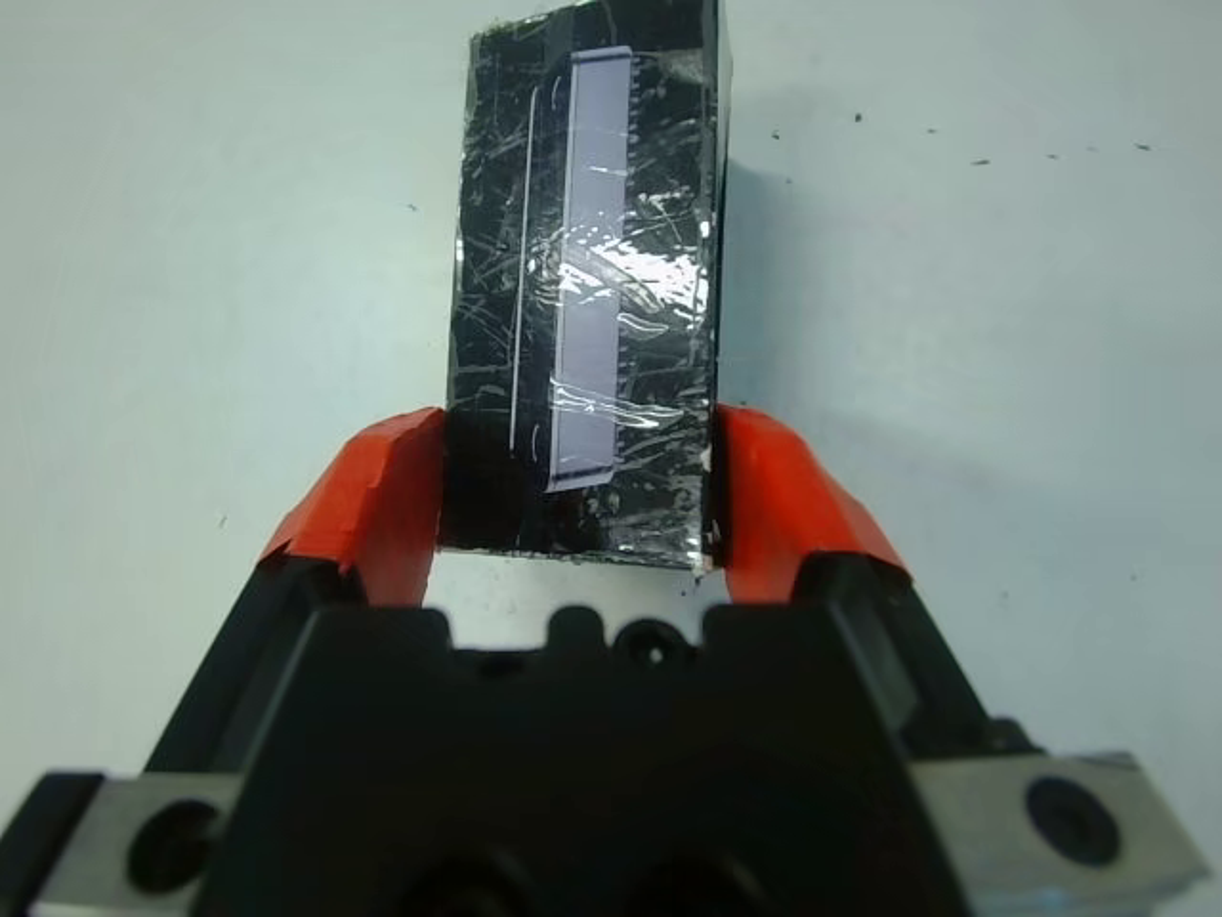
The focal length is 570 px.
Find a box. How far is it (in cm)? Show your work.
Pixel: (587, 272)
Opposite edges: (456, 273), (719, 284)
Apparent size = √((719 − 456)² + (284 − 273)²) = 263 px
Physical size ≈ 5.4 cm
Distance = focal length × physical size / apparent size = 570 × 5.4 / 263 = 11.7 cm
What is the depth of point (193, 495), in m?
0.147
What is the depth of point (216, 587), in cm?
14.1
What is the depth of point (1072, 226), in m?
0.120
